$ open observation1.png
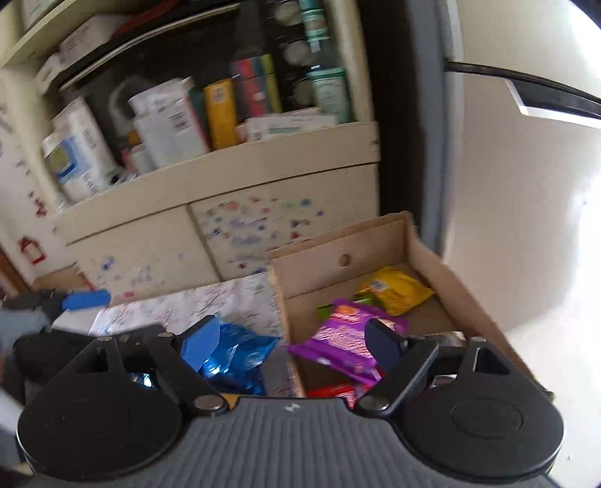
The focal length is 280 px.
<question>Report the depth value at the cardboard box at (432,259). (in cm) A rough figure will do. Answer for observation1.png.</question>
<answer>31 centimeters</answer>
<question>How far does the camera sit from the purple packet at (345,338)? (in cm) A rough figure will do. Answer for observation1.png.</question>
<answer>25 centimeters</answer>
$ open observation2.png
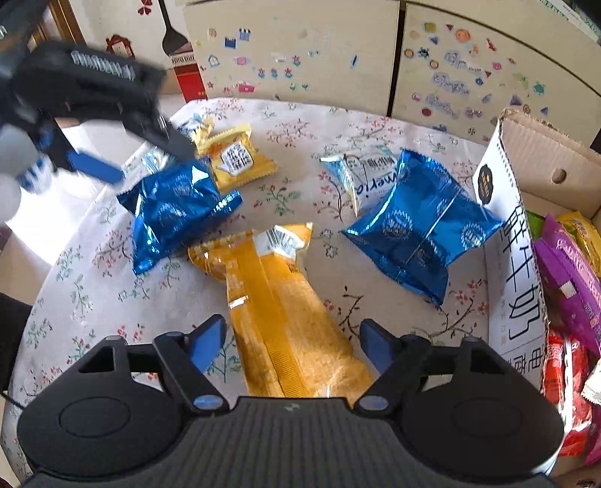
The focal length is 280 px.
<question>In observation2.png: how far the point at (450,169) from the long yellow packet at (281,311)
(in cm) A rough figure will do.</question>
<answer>24 centimeters</answer>
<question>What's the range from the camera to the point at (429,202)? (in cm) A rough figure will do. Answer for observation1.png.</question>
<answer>39 centimeters</answer>
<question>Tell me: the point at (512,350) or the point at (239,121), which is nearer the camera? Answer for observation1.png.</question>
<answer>The point at (512,350)</answer>
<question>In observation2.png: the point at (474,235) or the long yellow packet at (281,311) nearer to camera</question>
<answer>The long yellow packet at (281,311)</answer>
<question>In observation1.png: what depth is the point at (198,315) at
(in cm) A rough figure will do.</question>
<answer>40 centimeters</answer>
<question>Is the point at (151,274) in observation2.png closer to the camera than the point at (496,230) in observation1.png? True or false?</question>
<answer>True</answer>
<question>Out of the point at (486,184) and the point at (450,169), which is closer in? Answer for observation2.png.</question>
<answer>The point at (486,184)</answer>
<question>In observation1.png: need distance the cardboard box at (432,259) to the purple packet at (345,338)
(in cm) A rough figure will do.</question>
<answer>15 centimeters</answer>
